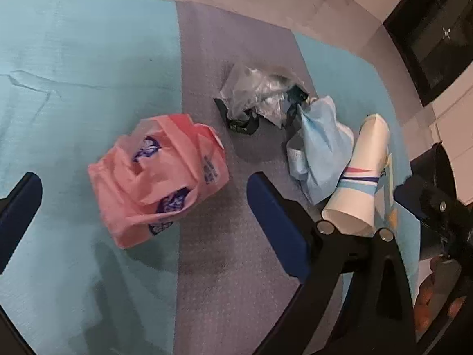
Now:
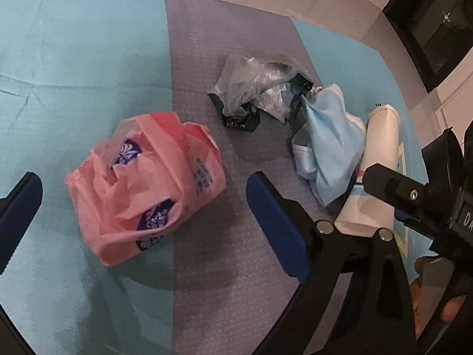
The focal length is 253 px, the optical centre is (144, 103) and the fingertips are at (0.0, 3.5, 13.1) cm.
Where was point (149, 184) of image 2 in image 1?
[169, 174]
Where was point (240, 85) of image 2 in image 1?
[244, 93]
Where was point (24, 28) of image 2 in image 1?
[43, 26]
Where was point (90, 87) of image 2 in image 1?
[107, 86]
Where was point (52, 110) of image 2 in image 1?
[72, 106]
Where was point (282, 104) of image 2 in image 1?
[280, 111]
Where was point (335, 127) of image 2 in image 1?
[326, 134]
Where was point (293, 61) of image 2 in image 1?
[292, 74]
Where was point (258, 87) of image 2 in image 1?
[259, 96]
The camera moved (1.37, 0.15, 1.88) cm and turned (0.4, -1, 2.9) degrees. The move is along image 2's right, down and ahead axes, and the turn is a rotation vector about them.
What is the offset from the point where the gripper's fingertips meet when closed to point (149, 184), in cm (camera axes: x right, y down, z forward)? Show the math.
Match in image 1: (169, 174)
Lens distortion: small
Corrected for the turn = (169, 174) rotated by (-0.4, 1, -2.9) degrees = (177, 175)
Shift in x = 177 - 149 = 28 px
Pixels from centre = 177 - 144 = 33 px
Depth = (focal length * move right - pixels from centre * move ahead) / shift = (253 * 1.37 - 33 * 1.88) / 28 = (346.61 - 62.04) / 28 = 284.57 / 28 = 10.2 cm
Right of the camera = (x - centre x) * depth / focal length = (149 - 144) * 10.2 / 253 = 0.2 cm
Down from the camera = (y - centre y) * depth / focal length = (184 - 103) * 10.2 / 253 = 3.3 cm
Offset = (right, down, depth) - fingertips = (0.2, 3.3, 10.2) - (0.0, 3.5, 13.1) = (0.2, -0.2, -2.9) cm
Between the fingers? maybe
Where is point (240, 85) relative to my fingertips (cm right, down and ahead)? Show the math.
Match in image 1: (244, 93)
Lens distortion: small
Corrected for the turn = (244, 93) rotated by (-0.4, 1, -2.9) degrees = (249, 90)
Shift in x = 249 - 240 = 9 px, too small to triangulate
Depth ≈ 16.1 cm
Right of the camera ≈ 6.5 cm
Down from the camera ≈ -1.2 cm
Offset = (right, down, depth) - fingertips = (6.5, -1.2, 16.1) - (0.0, 3.5, 13.1) = (6.5, -4.7, 3.0) cm
Between the fingers? no
